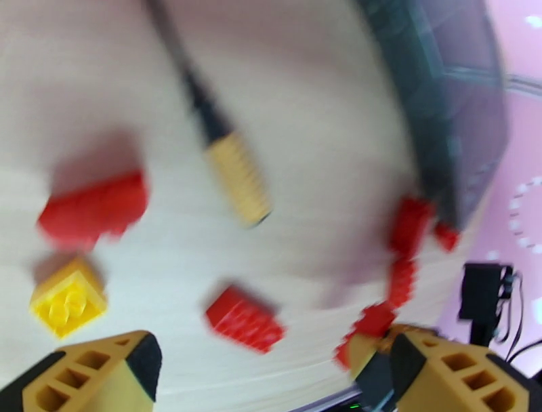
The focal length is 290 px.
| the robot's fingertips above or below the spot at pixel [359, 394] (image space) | Above |
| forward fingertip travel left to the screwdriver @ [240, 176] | 8.9 centimeters |
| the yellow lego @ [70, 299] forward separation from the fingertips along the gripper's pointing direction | 3.0 centimeters |
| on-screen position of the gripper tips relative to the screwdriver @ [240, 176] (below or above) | Below |
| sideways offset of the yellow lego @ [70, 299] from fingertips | Left: 11.9 centimeters |
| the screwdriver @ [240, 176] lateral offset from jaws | Left: 2.0 centimeters |
